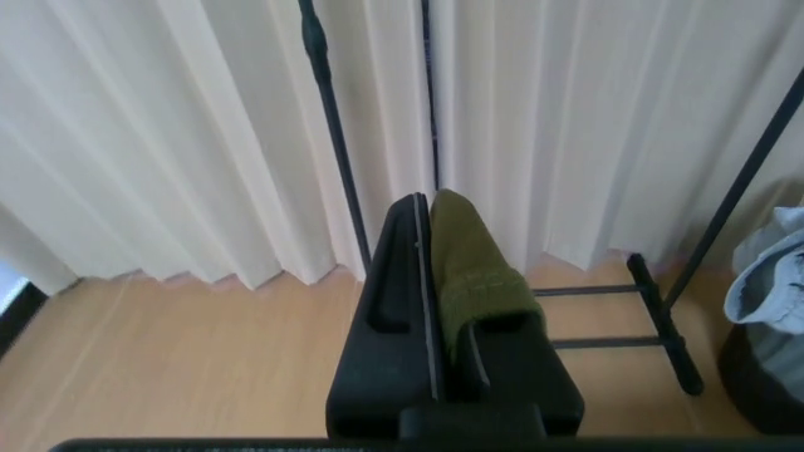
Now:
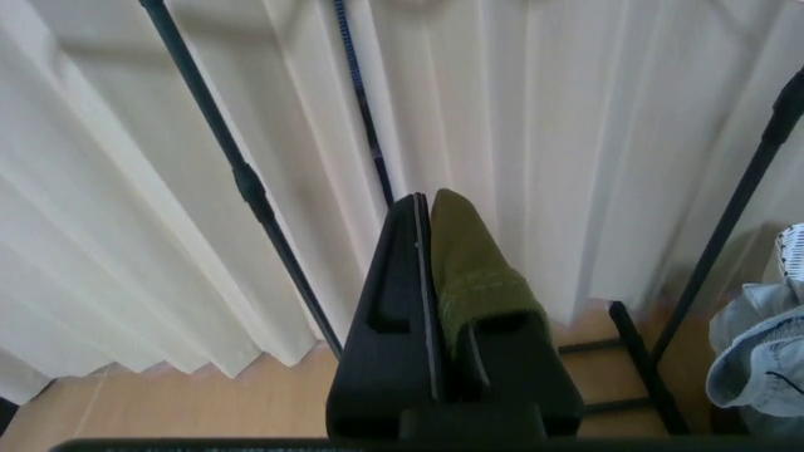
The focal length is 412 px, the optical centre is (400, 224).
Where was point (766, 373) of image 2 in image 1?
[790, 285]
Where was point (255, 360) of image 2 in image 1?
[276, 276]
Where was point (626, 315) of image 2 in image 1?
[643, 267]
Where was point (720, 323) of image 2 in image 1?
[745, 249]
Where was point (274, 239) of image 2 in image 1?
[327, 105]
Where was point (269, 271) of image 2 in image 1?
[303, 176]
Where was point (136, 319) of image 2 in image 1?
[169, 216]
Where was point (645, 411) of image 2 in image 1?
[653, 348]
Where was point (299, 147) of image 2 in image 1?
[353, 38]
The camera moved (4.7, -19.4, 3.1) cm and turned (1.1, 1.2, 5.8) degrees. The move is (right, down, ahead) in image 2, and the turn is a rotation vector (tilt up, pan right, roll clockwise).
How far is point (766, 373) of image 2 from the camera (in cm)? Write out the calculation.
In image 1: (790, 285)
Lens distortion: small
Without the rotation = (790, 285) rotated by (-1.1, -1.2, -5.8) degrees = (779, 253)
Disparity in y = 253 - 373 = -120 px
Pixels from centre = 253 - 224 = 29 px
Depth = (focal length * move down - pixels from centre * move ahead) / disparity = (412 * (-19.4) - 29 * 3.1) / (-120) = (-7992.8 - 89.9) / (-120) = -8082.7 / (-120) = 67.4 cm
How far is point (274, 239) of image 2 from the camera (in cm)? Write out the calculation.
In image 1: (327, 105)
Lens distortion: small
Without the rotation = (327, 105) rotated by (-1.1, -1.2, -5.8) degrees = (307, 121)
Disparity in y = 121 - 239 = -118 px
Pixels from centre = 121 - 224 = -103 px
Depth = (focal length * move down - pixels from centre * move ahead) / disparity = (412 * (-19.4) - (-103) * 3.1) / (-118) = (-7992.8 - (-319.3)) / (-118) = -7673.5 / (-118) = 65.0 cm
